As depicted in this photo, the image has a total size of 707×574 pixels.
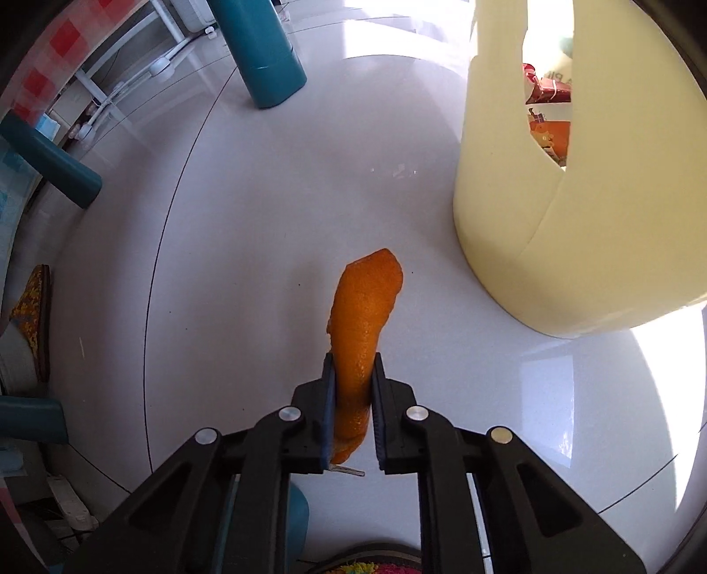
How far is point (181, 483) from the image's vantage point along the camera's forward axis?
1.74 inches

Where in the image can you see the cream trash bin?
(570, 230)

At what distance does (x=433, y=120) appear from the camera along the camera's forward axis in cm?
25.0

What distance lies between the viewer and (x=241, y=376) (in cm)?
21.0

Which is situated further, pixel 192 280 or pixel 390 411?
pixel 192 280

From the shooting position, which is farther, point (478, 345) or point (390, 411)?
point (478, 345)

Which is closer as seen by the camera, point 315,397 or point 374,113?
point 315,397

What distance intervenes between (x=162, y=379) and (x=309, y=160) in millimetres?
273

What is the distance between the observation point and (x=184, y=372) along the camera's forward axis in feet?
0.709

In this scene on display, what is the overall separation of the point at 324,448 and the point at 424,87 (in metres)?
0.384

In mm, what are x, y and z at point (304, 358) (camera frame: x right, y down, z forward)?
(-38, 49, 206)

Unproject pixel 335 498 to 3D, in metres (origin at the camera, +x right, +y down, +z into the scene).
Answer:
(-0.015, 0.162, 0.174)

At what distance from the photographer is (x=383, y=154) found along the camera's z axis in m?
0.244

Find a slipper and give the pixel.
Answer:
[31,305]

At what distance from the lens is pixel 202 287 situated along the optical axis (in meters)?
0.233

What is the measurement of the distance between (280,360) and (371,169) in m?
0.193

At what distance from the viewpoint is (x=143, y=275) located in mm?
247

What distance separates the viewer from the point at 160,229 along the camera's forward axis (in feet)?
0.849

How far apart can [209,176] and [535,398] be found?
0.402m
